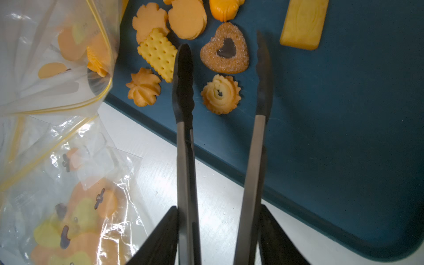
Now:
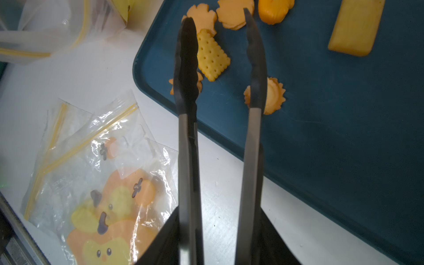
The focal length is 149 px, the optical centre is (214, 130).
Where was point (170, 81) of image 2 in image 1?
[128, 85]
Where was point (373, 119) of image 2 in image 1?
[325, 113]
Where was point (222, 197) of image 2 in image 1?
hidden
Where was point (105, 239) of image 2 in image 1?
[68, 254]
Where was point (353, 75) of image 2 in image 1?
[305, 70]
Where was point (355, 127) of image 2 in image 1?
[309, 123]
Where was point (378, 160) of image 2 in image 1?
[332, 154]
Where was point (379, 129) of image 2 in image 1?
[332, 123]
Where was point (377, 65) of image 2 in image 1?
[328, 59]
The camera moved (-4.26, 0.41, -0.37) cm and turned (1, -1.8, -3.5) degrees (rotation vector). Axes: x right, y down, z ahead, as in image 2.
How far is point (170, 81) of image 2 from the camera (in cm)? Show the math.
Match in image 1: (128, 85)
Lens distortion: small
With the camera's turn undone = (128, 85) rotated by (-1, 1.8, 3.5) degrees = (137, 84)
Disparity in x = 137 - 170 = -33 px
Pixels from centre = 137 - 214 = -77 px
Depth = (focal length * move right - pixels from centre * move ahead) / disparity = (149 * (-4.26) - (-77) * (-0.37)) / (-33) = (-634.74 - 28.49) / (-33) = -663.23 / (-33) = 20.1 cm
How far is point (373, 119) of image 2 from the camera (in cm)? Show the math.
Match in image 1: (325, 113)
Lens distortion: small
With the camera's turn undone = (325, 113) rotated by (-1, 1.8, 3.5) degrees = (333, 122)
Disparity in x = 333 - 373 = -40 px
Pixels from centre = 333 - 214 = 119 px
Depth = (focal length * move right - pixels from centre * move ahead) / disparity = (149 * (-4.26) - 119 * (-0.37)) / (-40) = (-634.74 - (-44.03)) / (-40) = -590.71 / (-40) = 14.8 cm
